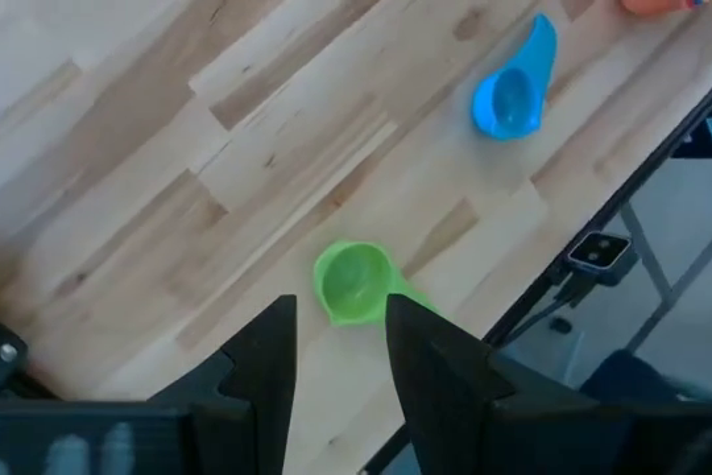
> How much space is there between your fingertips and the green cup? Reply in plain English.
The straight-line distance between the gripper tips and the green cup is 0.257 m.
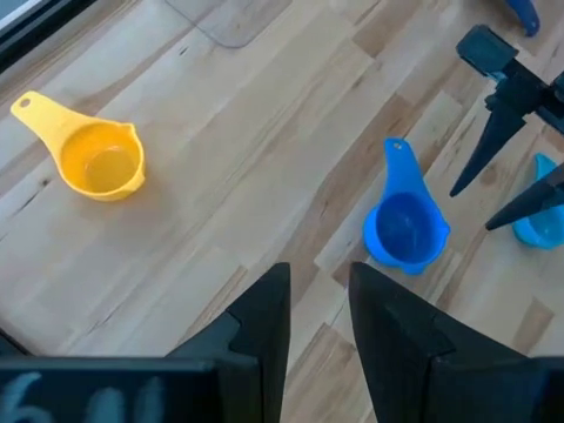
> How much space is there between your fingertips and the yellow cup @ (x=94, y=147)? Reply in plain English.
The straight-line distance between the gripper tips and the yellow cup @ (x=94, y=147) is 0.332 m.
